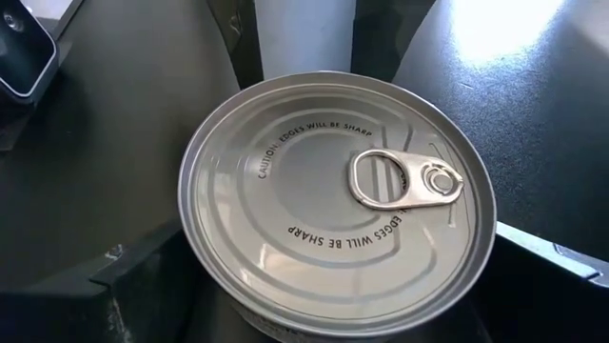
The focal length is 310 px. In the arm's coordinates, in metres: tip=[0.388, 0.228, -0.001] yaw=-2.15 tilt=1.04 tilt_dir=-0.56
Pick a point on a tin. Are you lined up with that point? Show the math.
Tin: at (339, 199)
Where the gripper would land if lowered vertically: (334, 224)
Offset right in the picture ≈ -0.001 m
Offset up in the picture ≈ -0.006 m, ignoring height (the point only appears above the landing spot because of the viewpoint)
Picture right, in the arm's axes = (cos(yaw), sin(yaw)) = (cos(-2.15), sin(-2.15)) = (-0.547, -0.837)
Picture up, in the arm's axes = (-sin(yaw), cos(yaw)) = (0.837, -0.547)
Move = offset right × picture right + offset up × picture up = -0.001 × (-0.547, -0.837) + (-0.006) × (0.837, -0.547) = (-0.004, 0.004) m
Target = tip + move = (0.388, 0.228) + (-0.004, 0.004) = (0.384, 0.232) m
Length of the move = √((-0.004)² + 0.004²) = 0.006 m
Lined up (within 0.02 m)? 0.006 < 0.02, so yes
